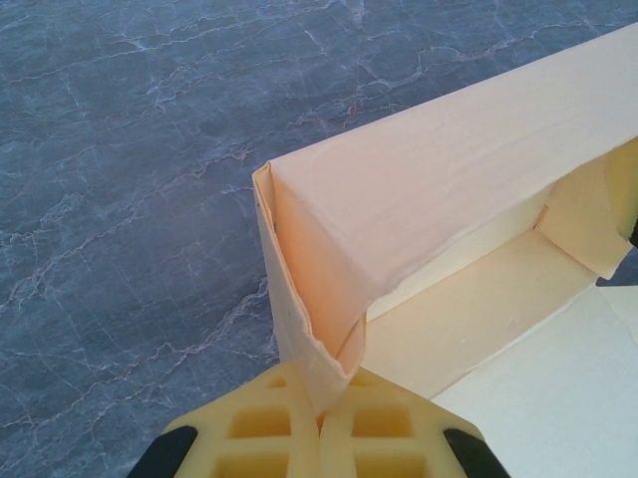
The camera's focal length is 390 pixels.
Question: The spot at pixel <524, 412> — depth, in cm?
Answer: Estimated at 15.0 cm.

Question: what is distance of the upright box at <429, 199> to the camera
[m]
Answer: Depth: 0.073 m.

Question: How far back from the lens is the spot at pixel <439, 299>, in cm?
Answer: It's about 16.4 cm away.

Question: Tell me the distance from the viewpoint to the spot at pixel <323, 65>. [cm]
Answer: The camera is 23.3 cm from the spot at pixel <323, 65>.

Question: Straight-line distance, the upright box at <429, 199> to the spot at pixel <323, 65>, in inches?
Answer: About 7.4 in apart.

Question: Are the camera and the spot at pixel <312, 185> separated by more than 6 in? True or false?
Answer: false

